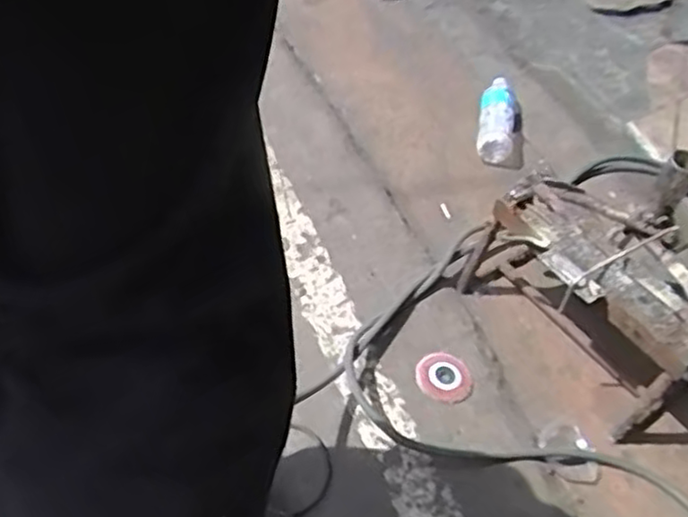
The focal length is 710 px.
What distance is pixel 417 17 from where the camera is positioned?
1820 millimetres

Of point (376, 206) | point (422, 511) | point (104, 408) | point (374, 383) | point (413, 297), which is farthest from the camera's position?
point (376, 206)

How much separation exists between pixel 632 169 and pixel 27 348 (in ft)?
4.46

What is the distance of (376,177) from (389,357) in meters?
0.45

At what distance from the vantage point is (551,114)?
60.24 inches

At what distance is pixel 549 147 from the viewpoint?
1498mm

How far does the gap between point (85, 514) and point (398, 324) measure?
1.06 m

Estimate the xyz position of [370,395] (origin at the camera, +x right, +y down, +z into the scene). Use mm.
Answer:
(44, 227, 1176)

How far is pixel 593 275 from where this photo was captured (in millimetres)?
1100

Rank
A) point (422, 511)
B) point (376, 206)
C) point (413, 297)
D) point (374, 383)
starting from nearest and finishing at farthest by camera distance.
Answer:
point (422, 511)
point (374, 383)
point (413, 297)
point (376, 206)

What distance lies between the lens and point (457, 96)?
167.1cm

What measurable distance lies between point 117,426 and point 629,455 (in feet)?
3.64

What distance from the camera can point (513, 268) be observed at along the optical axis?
1396 millimetres

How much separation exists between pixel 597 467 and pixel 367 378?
1.299 ft

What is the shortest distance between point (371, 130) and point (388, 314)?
1.913 feet

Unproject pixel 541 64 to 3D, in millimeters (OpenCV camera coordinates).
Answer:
(439, -430, 1593)

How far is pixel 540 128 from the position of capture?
1549 mm

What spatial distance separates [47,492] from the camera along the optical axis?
245mm

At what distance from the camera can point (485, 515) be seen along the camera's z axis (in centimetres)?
105.9

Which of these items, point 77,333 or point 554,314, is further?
point 554,314

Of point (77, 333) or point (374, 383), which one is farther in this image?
point (374, 383)

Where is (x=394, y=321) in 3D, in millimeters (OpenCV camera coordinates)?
(91, 113, 1282)
